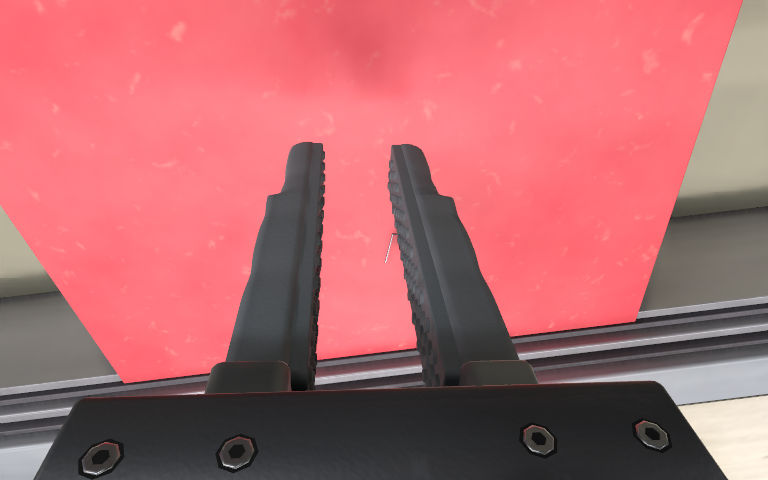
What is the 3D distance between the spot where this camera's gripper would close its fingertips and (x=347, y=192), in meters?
0.061

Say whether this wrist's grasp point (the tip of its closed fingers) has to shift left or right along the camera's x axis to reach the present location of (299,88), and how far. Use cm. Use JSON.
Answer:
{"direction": "left", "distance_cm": 2.6}

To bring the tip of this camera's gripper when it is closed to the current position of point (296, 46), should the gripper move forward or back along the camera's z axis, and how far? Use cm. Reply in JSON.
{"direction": "forward", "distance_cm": 1.9}

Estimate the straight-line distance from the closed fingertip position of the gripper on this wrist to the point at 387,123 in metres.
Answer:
0.050

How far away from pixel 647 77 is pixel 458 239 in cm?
15.0

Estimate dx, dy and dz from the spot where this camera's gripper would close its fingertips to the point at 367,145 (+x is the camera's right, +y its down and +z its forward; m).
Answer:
(0.002, -0.016, 0.047)

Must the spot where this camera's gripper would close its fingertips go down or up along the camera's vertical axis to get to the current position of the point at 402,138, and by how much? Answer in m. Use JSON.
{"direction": "up", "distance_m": 0.020}

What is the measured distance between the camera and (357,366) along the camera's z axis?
11.78 inches

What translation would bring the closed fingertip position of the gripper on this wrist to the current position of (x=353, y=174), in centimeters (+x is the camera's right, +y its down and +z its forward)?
(-0.5, -0.4, 5.5)

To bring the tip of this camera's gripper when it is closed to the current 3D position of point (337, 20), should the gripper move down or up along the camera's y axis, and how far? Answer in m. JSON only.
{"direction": "up", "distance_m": 0.058}

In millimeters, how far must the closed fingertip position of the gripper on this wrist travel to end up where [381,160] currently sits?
53

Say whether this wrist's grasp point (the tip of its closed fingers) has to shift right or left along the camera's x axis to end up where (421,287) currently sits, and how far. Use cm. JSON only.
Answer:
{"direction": "right", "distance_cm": 1.8}

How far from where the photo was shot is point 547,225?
248mm

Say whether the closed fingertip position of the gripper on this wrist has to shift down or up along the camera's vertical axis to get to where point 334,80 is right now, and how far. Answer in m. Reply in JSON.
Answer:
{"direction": "up", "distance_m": 0.040}

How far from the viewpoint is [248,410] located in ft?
0.197

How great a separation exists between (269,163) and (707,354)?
29.1cm

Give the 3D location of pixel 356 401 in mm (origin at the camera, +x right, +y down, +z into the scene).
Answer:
(-4, 21, 62)

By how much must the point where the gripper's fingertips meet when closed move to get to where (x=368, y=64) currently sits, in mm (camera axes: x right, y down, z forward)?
(3, -45, 25)

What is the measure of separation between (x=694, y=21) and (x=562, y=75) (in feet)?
0.179

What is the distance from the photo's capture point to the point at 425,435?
0.192ft
